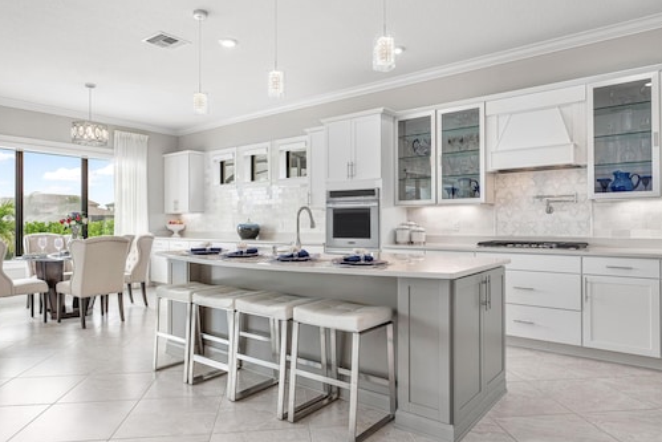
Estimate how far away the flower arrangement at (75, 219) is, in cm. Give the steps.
Edge pixels: (59, 221), (87, 220)
Real span ≈ 35.2 cm
Span in the image = √((87 - 59)² + (221 - 220)²) = 28 px
Focal length ≈ 450 px
Depth = focal length · real span / span in the image = 450 · 35.2 / 28 = 565.7 cm
